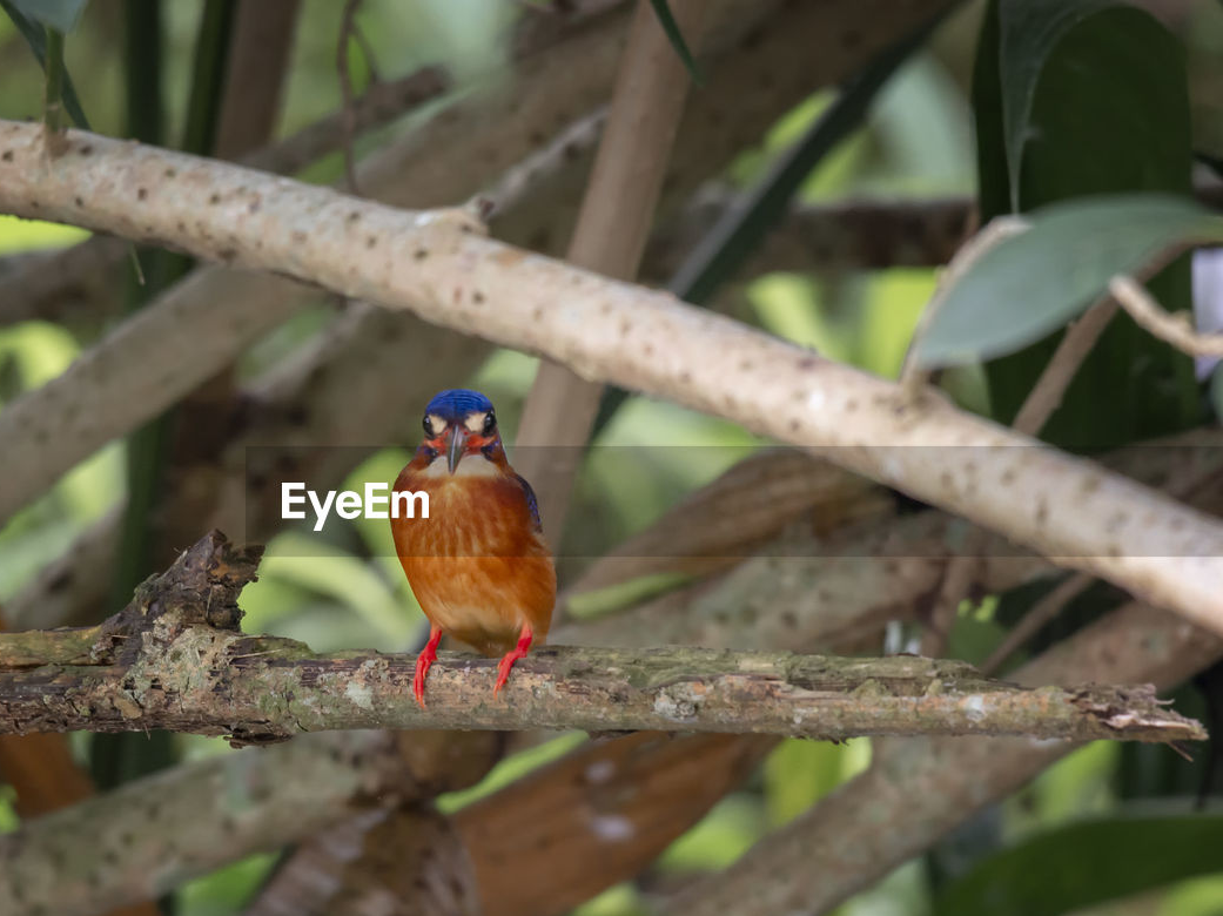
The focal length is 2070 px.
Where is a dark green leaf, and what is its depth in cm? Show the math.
Pixel: (775, 193)
Edges: (592, 437), (943, 9)
Size in the image = √((943 - 592)² + (437 - 9)²) = 554 px
Physical size ≈ 28.1 cm
Depth = focal length × physical size / size in the image = 2070 × 28.1 / 554 = 105.0 cm
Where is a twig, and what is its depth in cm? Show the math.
Pixel: (1033, 428)
Edges: (927, 657), (1153, 265)
Size in the image = √((1153 - 927)² + (657 - 265)²) = 452 px
Physical size ≈ 16.7 cm
Depth = focal length × physical size / size in the image = 2070 × 16.7 / 452 = 76.5 cm
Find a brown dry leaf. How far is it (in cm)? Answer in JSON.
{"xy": [26, 761], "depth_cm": 102.8}
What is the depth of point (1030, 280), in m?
0.504
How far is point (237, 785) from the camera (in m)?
0.941
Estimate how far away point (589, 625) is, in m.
0.988
